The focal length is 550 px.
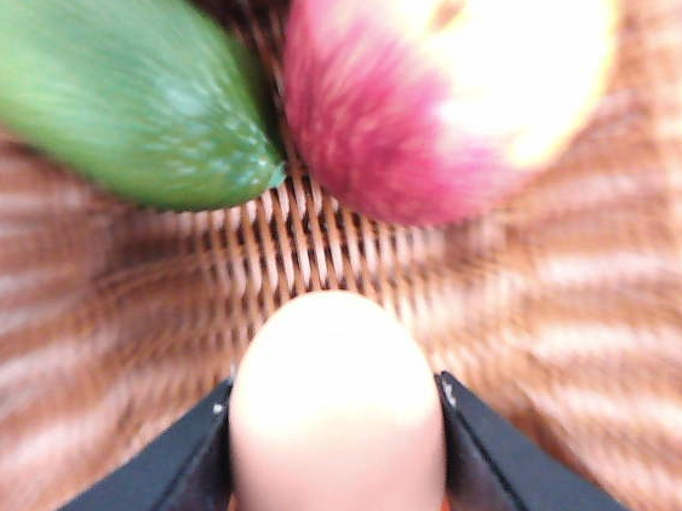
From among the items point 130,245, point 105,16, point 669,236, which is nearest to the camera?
point 105,16

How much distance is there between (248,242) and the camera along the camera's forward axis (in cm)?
17.2

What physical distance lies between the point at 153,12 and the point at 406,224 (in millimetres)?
77

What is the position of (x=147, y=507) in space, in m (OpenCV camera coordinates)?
(-0.026, 0.034, 0.075)

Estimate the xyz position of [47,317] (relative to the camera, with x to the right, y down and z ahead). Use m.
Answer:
(-0.078, 0.017, 0.148)

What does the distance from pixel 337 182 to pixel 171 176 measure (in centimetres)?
3.9

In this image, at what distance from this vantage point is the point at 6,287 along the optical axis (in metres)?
0.138

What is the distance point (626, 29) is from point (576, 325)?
8.1cm

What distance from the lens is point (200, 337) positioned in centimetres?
17.1

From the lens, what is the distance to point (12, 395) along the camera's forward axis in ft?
0.439

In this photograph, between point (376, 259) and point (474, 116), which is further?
point (376, 259)

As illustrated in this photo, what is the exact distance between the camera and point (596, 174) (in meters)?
0.150

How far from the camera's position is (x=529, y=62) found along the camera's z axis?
10.8 cm

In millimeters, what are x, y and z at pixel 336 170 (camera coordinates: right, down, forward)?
(-1, -20, 129)

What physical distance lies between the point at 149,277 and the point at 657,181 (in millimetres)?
143

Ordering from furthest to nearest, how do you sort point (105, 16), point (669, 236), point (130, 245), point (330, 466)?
point (130, 245) > point (669, 236) > point (105, 16) > point (330, 466)

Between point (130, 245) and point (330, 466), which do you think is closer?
point (330, 466)

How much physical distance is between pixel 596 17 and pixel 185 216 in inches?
4.77

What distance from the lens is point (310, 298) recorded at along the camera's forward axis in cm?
11.1

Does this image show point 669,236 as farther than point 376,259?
No

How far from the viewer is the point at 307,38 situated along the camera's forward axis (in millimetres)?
112

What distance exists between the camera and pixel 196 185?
135 millimetres

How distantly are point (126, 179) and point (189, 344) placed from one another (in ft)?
0.201
